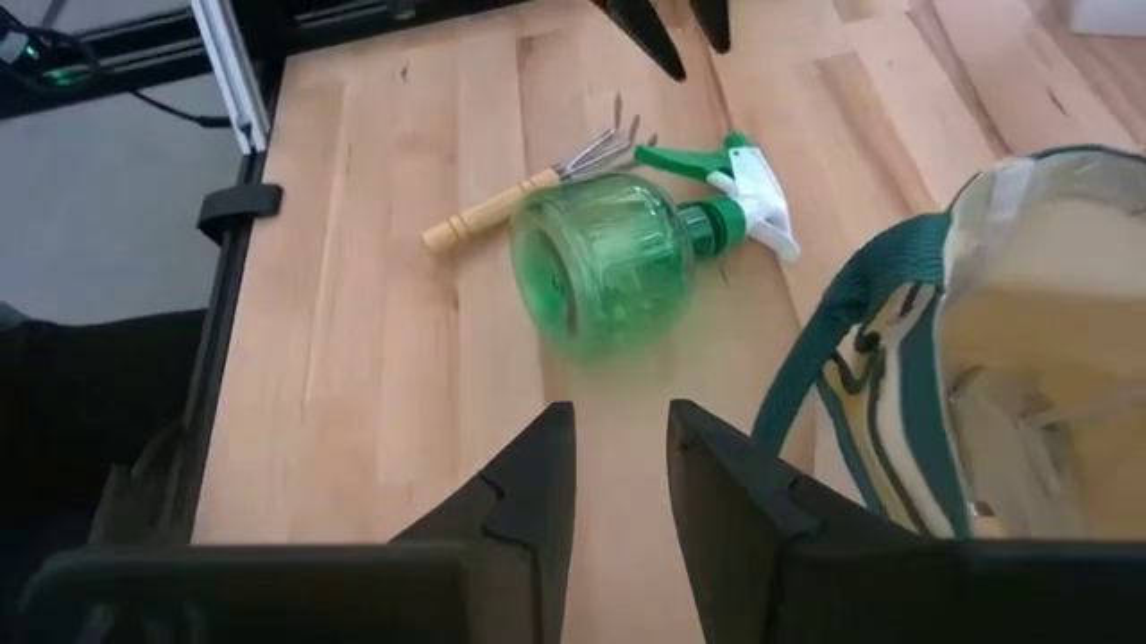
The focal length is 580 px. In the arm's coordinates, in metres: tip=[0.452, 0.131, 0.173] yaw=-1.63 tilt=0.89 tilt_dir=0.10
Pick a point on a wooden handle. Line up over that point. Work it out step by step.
Wooden handle: pixel (491, 211)
Spot straight below the gripper: (667, 559)
Offset right in the image ≈ -0.091 m
Offset up in the image ≈ 0.197 m
Image right, in the arm's axes = (cos(yaw), sin(yaw)) = (cos(-1.63), sin(-1.63)) = (-0.059, -0.998)
Image up, in the arm's axes = (-sin(yaw), cos(yaw)) = (0.998, -0.059)
Move = offset right × image right + offset up × image up = -0.091 × (-0.059, -0.998) + 0.197 × (0.998, -0.059) = (0.202, 0.079) m
Target = tip + move = (0.452, 0.131) + (0.202, 0.079) = (0.654, 0.210) m
Distance to move = √(0.202² + 0.079²) = 0.217 m
Lined up already (within 0.02 m)? 0.217 ≥ 0.02, so no
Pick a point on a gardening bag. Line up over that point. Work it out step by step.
Gardening bag: pixel (964, 360)
Spot straight below the gripper: (667, 559)
Offset right in the image ≈ 0.138 m
Offset up in the image ≈ 0.076 m
Image right, in the arm's axes = (cos(yaw), sin(yaw)) = (cos(-1.63), sin(-1.63)) = (-0.059, -0.998)
Image up, in the arm's axes = (-sin(yaw), cos(yaw)) = (0.998, -0.059)
Move = offset right × image right + offset up × image up = 0.138 × (-0.059, -0.998) + 0.076 × (0.998, -0.059) = (0.068, -0.142) m
Target = tip + move = (0.452, 0.131) + (0.068, -0.142) = (0.520, -0.011) m
Distance to move = √(0.068² + (-0.142)²) = 0.157 m
Lined up already (within 0.02 m)? 0.157 ≥ 0.02, so no
